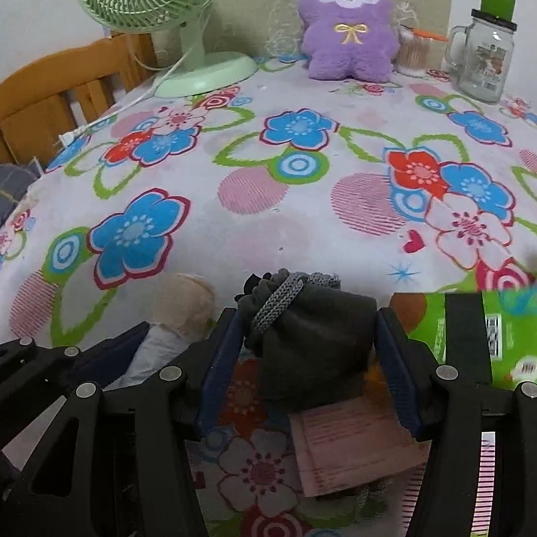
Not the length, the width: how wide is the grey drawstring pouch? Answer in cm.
~5cm.
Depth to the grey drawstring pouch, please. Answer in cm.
~11cm.
